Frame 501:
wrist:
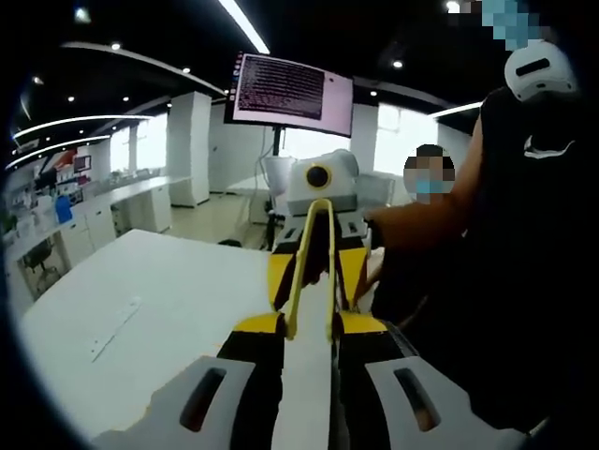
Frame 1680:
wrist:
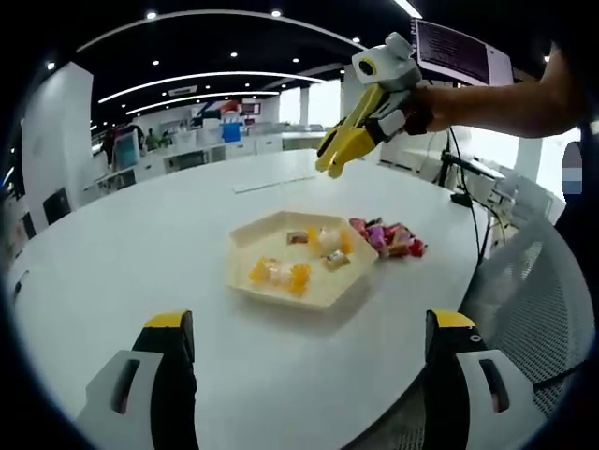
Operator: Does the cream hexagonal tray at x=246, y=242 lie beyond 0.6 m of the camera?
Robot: No
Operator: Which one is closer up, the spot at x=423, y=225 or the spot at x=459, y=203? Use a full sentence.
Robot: Checking the spot at x=423, y=225 against the spot at x=459, y=203, the one with less depth is the spot at x=423, y=225.
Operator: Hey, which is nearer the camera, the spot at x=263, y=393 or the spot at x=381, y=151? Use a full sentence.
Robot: Of the spot at x=263, y=393 and the spot at x=381, y=151, the camera is closer to the spot at x=263, y=393.
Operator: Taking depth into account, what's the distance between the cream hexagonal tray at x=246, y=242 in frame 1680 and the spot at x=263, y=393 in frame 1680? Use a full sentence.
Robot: Going straight from the cream hexagonal tray at x=246, y=242 in frame 1680 to the spot at x=263, y=393 in frame 1680 covers 0.23 m.
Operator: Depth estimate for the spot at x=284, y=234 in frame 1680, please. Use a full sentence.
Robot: The depth of the spot at x=284, y=234 in frame 1680 is 0.35 m.
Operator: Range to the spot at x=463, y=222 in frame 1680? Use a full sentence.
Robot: From where the picture was taken, the spot at x=463, y=222 in frame 1680 is about 0.43 m away.
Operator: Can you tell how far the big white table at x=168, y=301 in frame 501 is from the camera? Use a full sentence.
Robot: The camera is separated from the big white table at x=168, y=301 in frame 501 by 0.47 m.
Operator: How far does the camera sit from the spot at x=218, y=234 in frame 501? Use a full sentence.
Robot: In camera coordinates, the spot at x=218, y=234 in frame 501 has a depth of 2.76 m.
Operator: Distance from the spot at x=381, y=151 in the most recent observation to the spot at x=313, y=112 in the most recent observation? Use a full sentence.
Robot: The spot at x=313, y=112 in the most recent observation and the spot at x=381, y=151 in the most recent observation are 2.48 m apart.
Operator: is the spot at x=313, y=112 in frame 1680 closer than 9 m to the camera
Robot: Yes
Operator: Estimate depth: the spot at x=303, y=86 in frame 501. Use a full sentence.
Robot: Seen from the camera, the spot at x=303, y=86 in frame 501 lies at a depth of 0.71 m.
